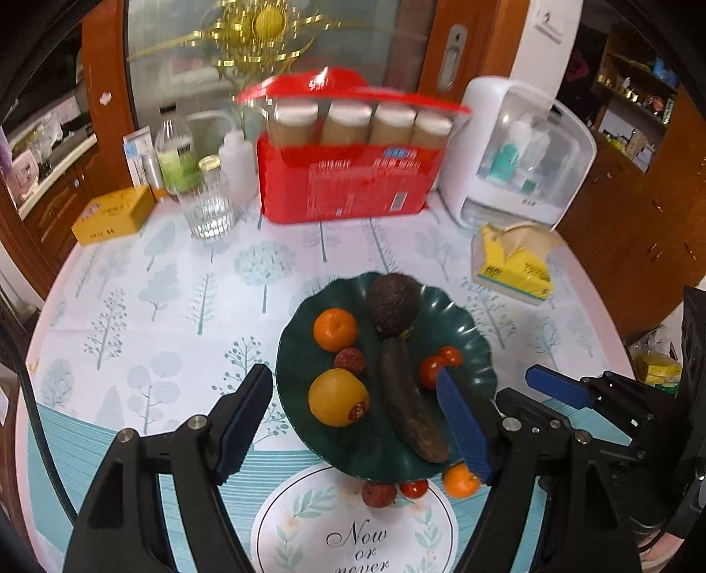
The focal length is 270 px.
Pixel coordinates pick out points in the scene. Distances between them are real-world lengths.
Point 374,376 and point 284,172 are 27.4 centimetres apart.
In this image, the depth of point 374,376 is roughly 28.0 centimetres.
Point 407,410 appears at a camera distance of 23.0 centimetres.
Relative to the camera, point 467,223 sits at a depth of 46.2 centimetres.
Point 284,172 sits 31.9 centimetres from the camera.
Of the pair point 424,493 and point 287,184, the one farther out is point 287,184.
Point 220,99 is at a depth of 38.7 centimetres.
